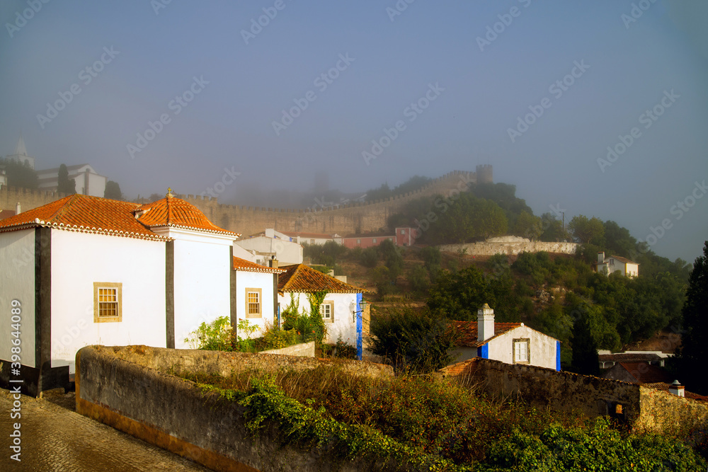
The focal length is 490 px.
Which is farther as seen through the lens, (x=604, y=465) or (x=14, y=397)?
(x=14, y=397)

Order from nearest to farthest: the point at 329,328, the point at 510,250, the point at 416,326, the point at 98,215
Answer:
1. the point at 98,215
2. the point at 416,326
3. the point at 329,328
4. the point at 510,250

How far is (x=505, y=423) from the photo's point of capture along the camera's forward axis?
202 inches

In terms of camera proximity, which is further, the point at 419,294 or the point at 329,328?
the point at 419,294

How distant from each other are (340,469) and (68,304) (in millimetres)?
8950

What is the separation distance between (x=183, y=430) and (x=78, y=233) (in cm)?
732

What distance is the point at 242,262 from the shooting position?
1703 cm

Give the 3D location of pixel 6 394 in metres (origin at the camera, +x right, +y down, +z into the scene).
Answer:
(-6.93, 3.16, 9.83)

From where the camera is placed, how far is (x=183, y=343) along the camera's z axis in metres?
13.5

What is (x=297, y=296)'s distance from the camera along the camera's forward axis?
20328 mm

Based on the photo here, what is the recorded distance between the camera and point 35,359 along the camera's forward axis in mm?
10102

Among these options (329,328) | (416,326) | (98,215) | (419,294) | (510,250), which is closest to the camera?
(98,215)

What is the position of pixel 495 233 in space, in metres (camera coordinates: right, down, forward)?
(20.83, -0.42, 72.25)

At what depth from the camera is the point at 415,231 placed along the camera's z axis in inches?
3086

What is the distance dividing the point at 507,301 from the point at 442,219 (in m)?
32.9

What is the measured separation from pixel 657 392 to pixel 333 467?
6465 millimetres

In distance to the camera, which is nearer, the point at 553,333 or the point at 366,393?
the point at 366,393

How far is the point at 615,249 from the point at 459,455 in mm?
78280

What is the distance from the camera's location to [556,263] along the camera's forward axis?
62.2 m

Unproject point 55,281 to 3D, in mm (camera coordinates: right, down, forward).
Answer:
(-6419, 990, 10594)

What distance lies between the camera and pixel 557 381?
9.54m

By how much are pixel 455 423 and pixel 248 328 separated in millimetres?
12040

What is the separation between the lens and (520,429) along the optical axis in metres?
5.01
